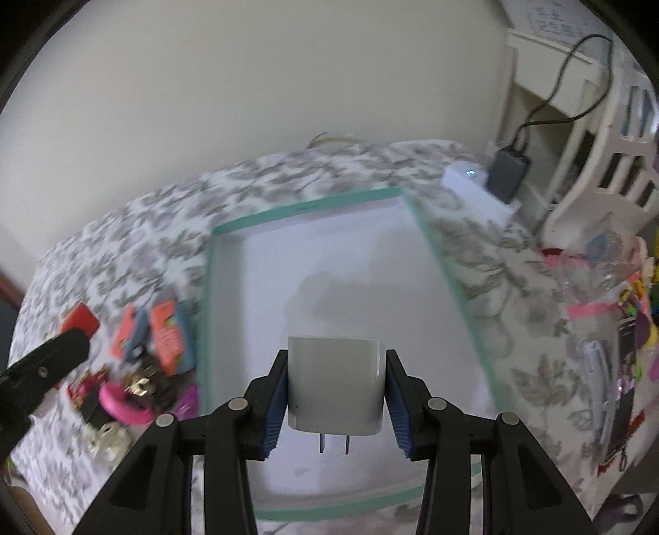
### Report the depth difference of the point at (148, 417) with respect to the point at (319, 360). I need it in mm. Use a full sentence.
The distance from the camera to the point at (148, 417) exceeds that to the point at (319, 360) by 74 mm.

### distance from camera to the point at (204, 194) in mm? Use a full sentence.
Along the camera's viewing axis, the point at (204, 194) is 357 mm out.

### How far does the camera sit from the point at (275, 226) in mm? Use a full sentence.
In camera coordinates, the point at (275, 226) has a depth of 289 mm.

